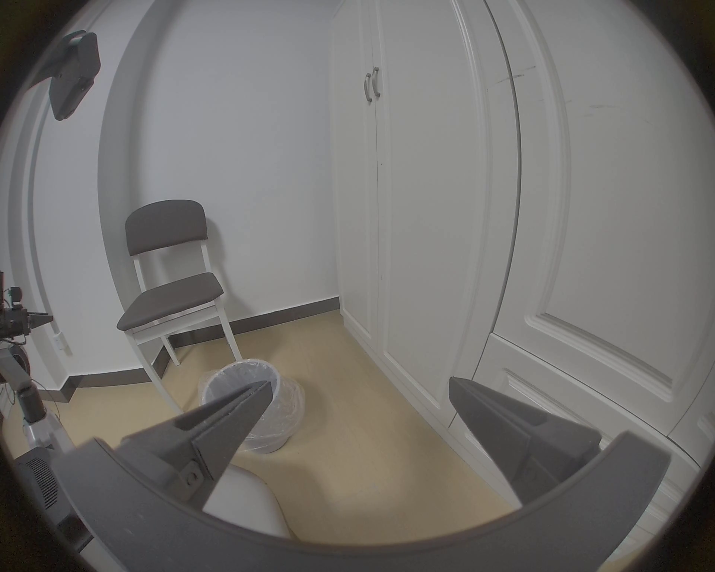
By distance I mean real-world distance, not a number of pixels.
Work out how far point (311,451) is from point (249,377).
304 millimeters
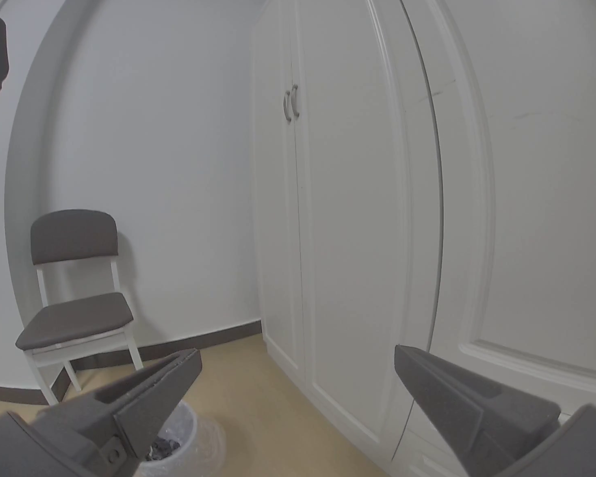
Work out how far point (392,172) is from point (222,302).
1069 millimeters
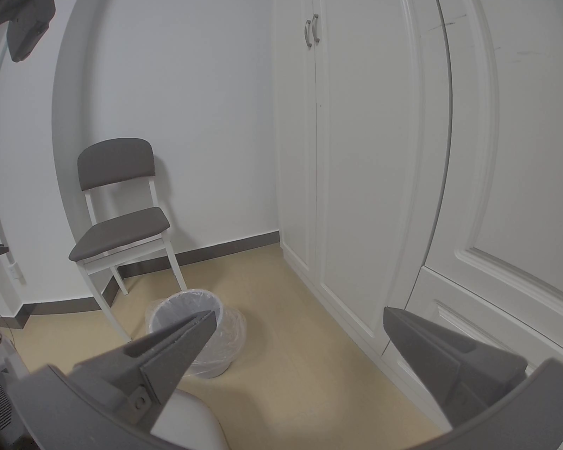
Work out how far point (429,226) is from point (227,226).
1084 millimeters
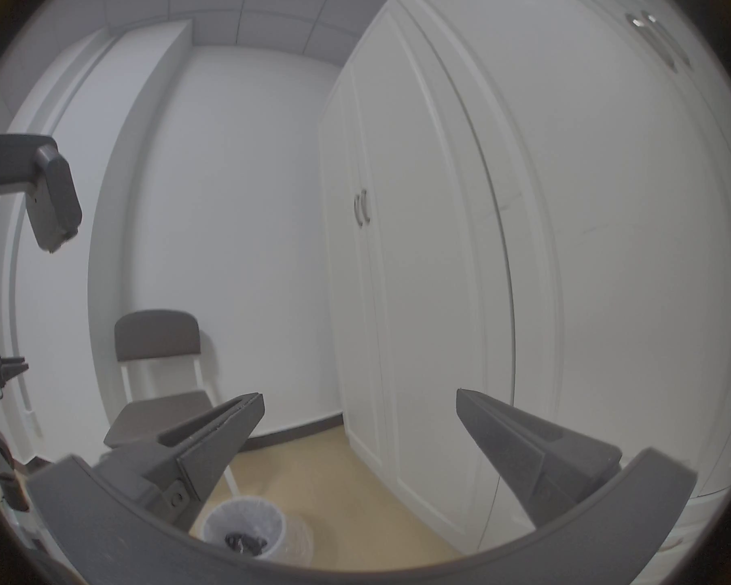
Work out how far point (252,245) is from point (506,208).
1089 millimeters
